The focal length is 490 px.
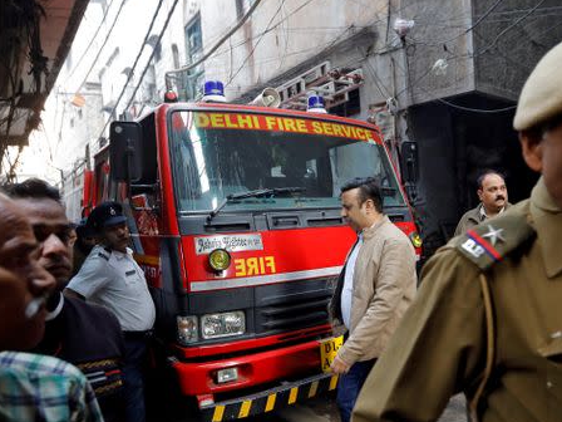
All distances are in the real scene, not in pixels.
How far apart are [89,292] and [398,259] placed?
1882mm

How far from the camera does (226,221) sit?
3502mm

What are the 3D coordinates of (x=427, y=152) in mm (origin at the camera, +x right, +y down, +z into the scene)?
(2629, -1040, 8639)

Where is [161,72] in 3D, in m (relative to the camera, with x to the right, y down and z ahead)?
(-4.01, -4.73, 18.07)

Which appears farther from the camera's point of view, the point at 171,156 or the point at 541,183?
the point at 171,156

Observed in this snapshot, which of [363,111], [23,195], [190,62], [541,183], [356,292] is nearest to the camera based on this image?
[541,183]

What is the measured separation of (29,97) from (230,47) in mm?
6615

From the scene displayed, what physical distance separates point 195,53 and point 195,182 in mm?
12711

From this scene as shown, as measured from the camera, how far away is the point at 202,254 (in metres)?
3.35

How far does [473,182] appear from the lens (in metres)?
8.56

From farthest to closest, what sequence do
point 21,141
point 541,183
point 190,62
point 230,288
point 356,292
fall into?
point 190,62
point 21,141
point 230,288
point 356,292
point 541,183

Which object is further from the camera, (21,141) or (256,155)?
(21,141)

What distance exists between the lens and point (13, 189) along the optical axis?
257cm

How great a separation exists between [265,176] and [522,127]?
299 centimetres

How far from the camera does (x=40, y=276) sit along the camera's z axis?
0.96m

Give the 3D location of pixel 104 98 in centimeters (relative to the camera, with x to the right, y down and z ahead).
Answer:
(-783, -503, 2409)

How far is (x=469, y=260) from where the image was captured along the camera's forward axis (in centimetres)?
95

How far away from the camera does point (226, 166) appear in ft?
12.4

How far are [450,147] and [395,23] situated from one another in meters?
2.35

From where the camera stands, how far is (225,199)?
367cm

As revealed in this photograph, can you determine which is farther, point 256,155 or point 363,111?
point 363,111

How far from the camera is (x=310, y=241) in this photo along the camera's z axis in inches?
147

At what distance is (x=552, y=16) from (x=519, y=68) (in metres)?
1.63
